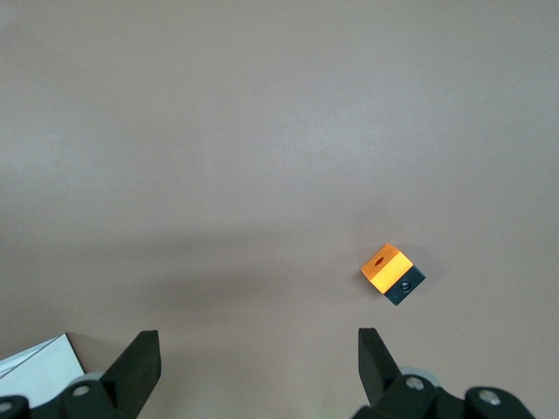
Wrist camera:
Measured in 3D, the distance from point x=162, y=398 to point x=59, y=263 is 335 mm.
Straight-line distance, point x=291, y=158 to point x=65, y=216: 438 mm.
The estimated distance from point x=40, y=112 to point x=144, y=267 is 342 mm.
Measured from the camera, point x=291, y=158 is 616 mm away.
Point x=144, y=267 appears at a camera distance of 642 mm.
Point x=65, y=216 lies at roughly 633 mm from the camera.
